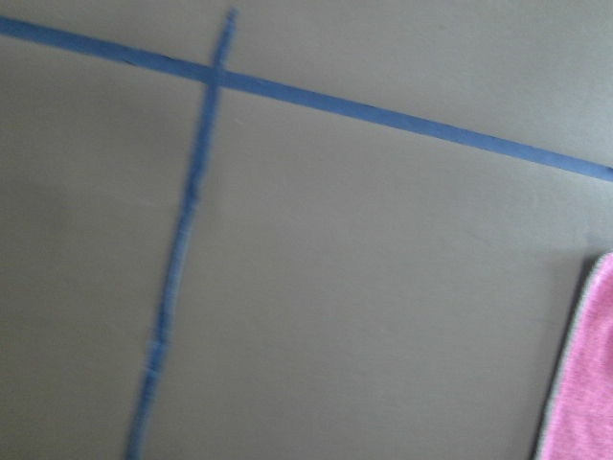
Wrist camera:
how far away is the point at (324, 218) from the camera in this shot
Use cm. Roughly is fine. Looks like 28 cm.
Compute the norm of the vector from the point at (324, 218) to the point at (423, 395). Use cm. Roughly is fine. About 14 cm apart.
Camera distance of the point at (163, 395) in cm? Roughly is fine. The camera is 27 cm from the point at (163, 395).
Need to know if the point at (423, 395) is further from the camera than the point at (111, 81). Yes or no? Yes.
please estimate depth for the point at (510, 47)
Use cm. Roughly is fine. Close to 30 cm.
